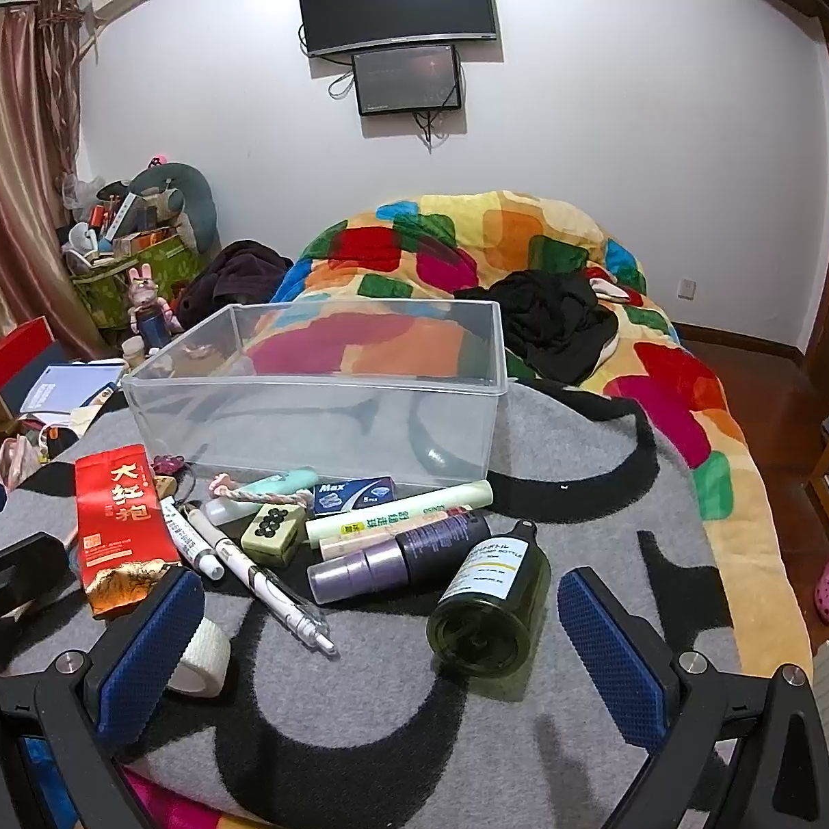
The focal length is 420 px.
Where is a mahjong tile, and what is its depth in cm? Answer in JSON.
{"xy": [271, 529], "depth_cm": 21.7}
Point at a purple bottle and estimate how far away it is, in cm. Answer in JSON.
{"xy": [399, 558], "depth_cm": 18.9}
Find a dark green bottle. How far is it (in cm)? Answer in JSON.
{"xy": [489, 602], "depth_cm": 13.8}
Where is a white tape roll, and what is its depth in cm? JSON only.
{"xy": [201, 657], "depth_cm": 14.4}
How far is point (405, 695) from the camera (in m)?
0.154
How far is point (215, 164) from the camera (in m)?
1.489
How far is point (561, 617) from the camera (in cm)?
10.5
